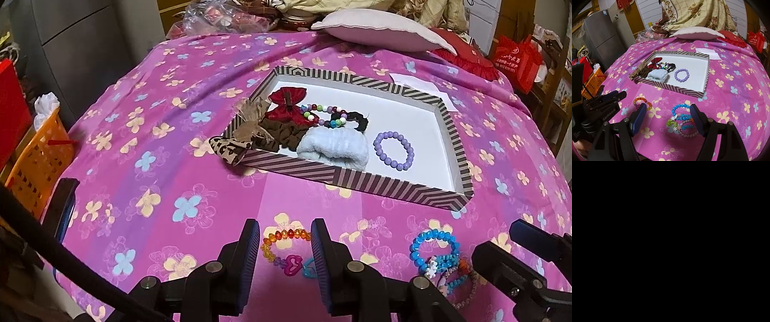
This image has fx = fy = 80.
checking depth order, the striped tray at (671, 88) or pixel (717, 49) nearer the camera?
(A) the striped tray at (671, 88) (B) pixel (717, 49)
A
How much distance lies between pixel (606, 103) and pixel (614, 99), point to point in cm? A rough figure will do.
2 cm
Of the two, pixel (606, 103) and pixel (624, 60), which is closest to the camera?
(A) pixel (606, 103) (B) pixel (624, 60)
A
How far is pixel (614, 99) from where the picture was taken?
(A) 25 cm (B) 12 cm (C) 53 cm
B
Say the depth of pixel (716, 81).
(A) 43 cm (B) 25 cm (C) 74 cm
B
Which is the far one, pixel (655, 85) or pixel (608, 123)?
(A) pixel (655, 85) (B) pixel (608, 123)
A
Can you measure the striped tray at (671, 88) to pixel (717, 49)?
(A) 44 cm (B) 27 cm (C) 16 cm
A
